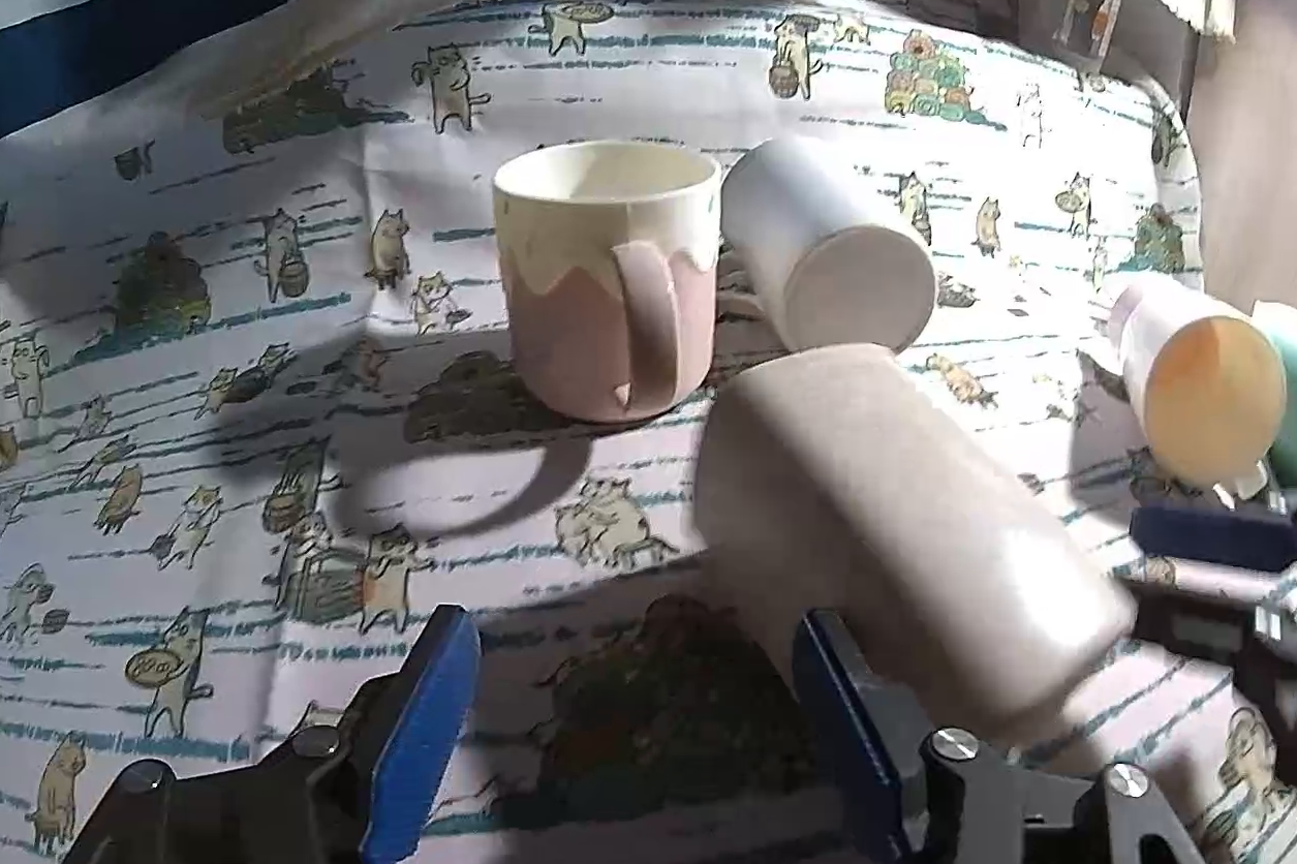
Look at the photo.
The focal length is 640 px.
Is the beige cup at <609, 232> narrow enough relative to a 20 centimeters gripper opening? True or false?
true
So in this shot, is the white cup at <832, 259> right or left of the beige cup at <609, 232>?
right
